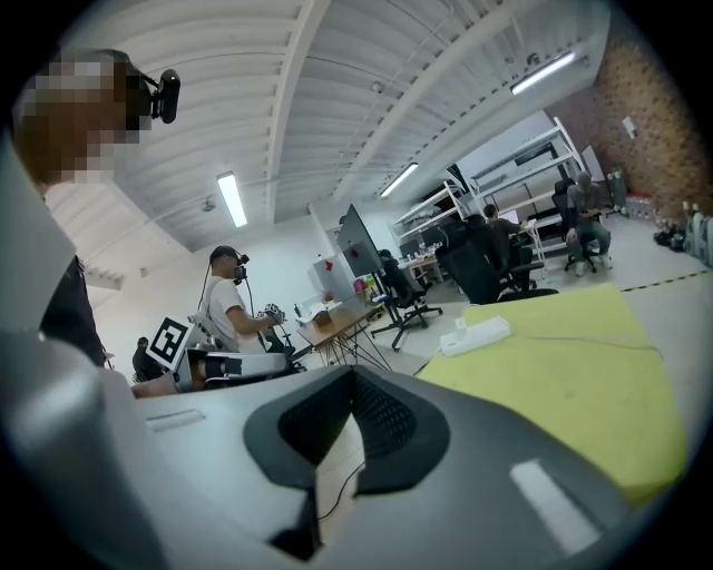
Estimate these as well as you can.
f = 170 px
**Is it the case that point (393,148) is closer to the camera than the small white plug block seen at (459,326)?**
No

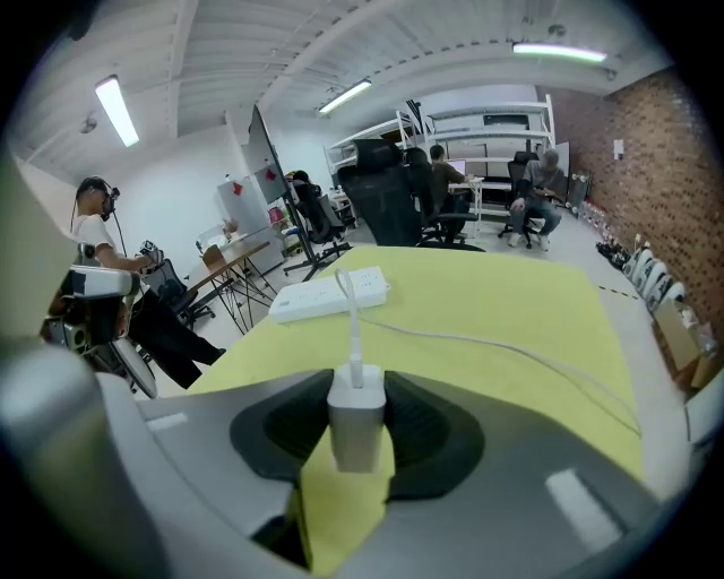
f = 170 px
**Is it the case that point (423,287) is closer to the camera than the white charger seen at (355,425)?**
No

